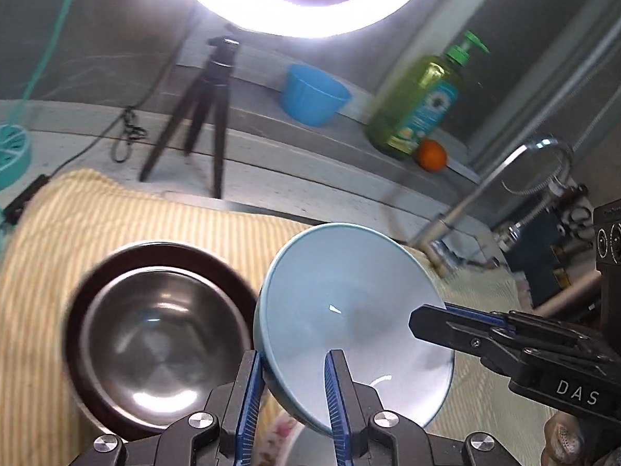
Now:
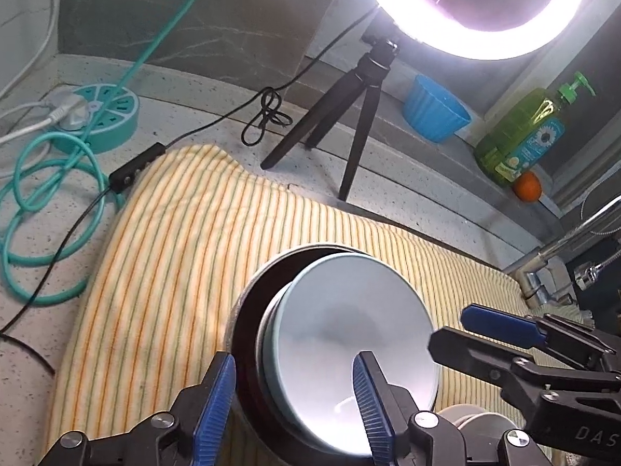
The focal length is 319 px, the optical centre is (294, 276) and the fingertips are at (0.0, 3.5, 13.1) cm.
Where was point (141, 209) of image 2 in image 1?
[24, 236]
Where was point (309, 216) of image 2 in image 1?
[172, 218]
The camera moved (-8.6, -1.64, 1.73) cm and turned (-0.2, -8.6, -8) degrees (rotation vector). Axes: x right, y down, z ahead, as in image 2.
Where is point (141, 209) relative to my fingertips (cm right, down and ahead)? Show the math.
Match in image 1: (24, 236)
Lens distortion: too large to triangulate
Depth by eye ≈ 23.7 cm
Right of the camera ≈ -12.6 cm
Down from the camera ≈ -5.5 cm
Offset = (right, down, depth) − fingertips = (-12.6, -5.5, 23.7) − (0.0, 3.5, 13.1) = (-12.6, -9.0, 10.6) cm
Would closing now pinch that exact spot? no
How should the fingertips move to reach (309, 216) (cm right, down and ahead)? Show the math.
Match in image 1: (172, 218)
Lens distortion: too large to triangulate
Depth by eye ≈ 32.0 cm
Right of the camera = (x − centre x) × depth ÷ focal length = (309 − 294) × 32.0 ÷ 319 = 1.5 cm
Down from the camera = (y − centre y) × depth ÷ focal length = (216 − 276) × 32.0 ÷ 319 = -6.0 cm
Offset = (right, down, depth) − fingertips = (1.5, -6.0, 32.0) − (0.0, 3.5, 13.1) = (1.5, -9.5, 18.9) cm
Would closing now pinch that exact spot? no
